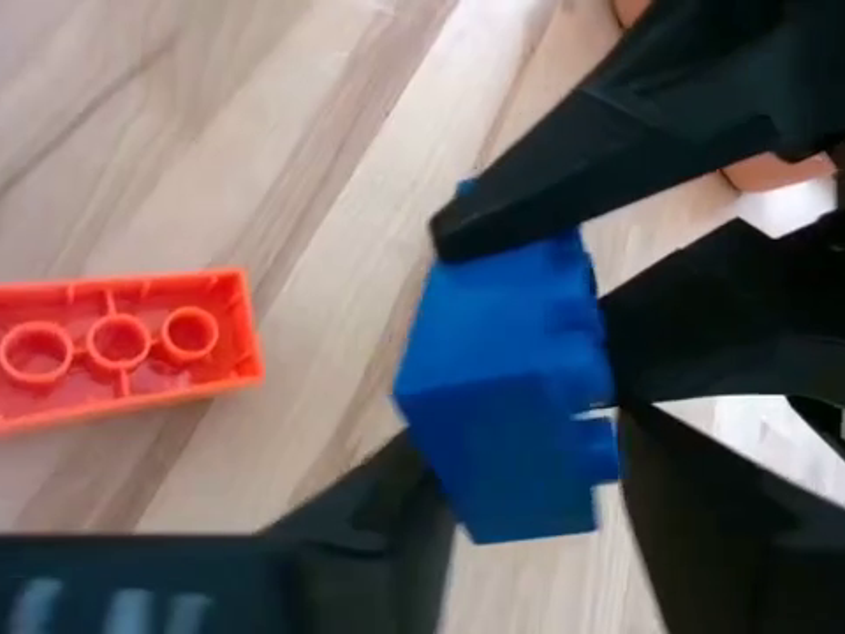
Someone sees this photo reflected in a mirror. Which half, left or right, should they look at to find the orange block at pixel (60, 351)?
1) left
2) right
2
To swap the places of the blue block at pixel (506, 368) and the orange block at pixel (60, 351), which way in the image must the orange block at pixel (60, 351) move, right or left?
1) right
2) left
1
